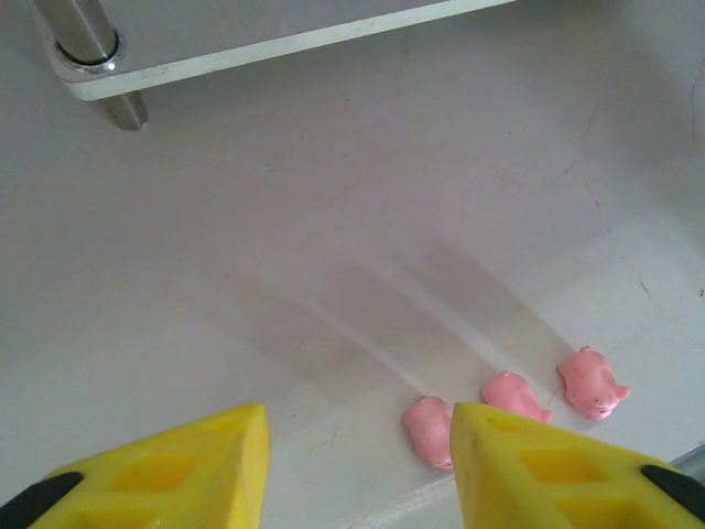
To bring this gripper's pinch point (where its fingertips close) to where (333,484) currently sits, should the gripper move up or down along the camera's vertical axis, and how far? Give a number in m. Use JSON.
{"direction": "down", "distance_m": 0.096}

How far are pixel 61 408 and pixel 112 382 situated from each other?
0.092ft

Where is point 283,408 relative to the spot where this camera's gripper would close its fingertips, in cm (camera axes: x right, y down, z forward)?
(-4.3, 5.2, 16.5)

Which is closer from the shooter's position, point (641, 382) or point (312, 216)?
point (312, 216)

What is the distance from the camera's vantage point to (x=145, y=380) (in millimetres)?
246

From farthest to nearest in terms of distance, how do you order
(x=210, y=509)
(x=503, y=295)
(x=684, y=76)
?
(x=684, y=76)
(x=503, y=295)
(x=210, y=509)

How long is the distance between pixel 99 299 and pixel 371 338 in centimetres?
16.4

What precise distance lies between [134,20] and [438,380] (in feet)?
0.883

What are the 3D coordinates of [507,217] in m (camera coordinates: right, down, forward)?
(0.113, -0.034, 0.318)

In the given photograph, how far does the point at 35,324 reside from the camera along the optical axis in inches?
9.43

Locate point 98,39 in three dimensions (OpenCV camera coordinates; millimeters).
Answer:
(-118, -104, 199)

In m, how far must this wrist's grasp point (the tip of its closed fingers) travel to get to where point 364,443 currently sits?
0.187

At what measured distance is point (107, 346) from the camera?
0.245 metres

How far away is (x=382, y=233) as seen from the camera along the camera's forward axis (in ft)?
0.968

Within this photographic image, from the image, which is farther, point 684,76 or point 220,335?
point 684,76

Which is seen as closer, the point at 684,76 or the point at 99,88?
the point at 99,88

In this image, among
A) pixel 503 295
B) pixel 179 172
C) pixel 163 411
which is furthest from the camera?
pixel 503 295

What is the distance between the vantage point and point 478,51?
1.129ft

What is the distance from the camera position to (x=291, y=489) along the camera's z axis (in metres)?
0.251

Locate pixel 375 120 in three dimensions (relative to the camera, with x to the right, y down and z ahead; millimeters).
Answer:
(16, -103, 311)

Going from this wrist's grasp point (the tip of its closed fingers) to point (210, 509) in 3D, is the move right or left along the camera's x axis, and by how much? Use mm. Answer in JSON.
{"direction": "left", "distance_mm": 22}

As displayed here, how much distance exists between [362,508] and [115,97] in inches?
10.92

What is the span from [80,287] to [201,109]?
134 mm

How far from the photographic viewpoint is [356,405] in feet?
0.880

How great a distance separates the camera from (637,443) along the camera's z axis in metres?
0.304

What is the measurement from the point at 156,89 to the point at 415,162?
0.593 ft

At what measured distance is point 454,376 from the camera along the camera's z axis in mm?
285
